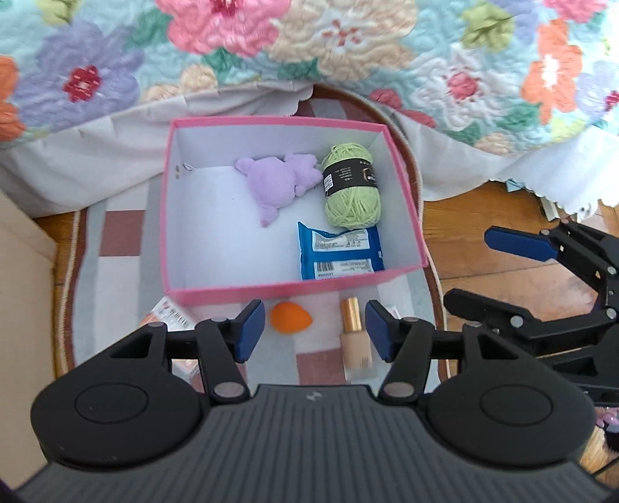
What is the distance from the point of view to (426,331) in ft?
0.30

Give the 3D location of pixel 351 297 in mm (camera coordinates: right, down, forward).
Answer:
(56, 80, 399)

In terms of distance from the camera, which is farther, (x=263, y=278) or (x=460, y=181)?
(x=460, y=181)

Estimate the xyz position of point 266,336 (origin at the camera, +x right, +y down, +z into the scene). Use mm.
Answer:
(-57, 121, 348)

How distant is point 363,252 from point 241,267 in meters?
0.17

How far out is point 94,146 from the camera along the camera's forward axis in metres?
0.28

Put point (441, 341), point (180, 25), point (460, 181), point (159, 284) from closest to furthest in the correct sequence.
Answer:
point (441, 341)
point (180, 25)
point (159, 284)
point (460, 181)

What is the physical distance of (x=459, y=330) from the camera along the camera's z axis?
17.10 inches

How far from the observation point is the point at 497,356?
0.07 m

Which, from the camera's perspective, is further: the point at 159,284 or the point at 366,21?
the point at 159,284

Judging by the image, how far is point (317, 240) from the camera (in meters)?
0.38

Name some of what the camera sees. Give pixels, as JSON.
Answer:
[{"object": "pink box", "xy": [288, 291]}]

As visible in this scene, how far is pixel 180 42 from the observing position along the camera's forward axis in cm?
26.1

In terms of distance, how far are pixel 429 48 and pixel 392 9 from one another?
6.8 centimetres

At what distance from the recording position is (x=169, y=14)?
0.23 meters

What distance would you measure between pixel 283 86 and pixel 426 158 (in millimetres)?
243

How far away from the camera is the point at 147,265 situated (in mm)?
338

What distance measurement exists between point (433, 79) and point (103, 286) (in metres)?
0.50
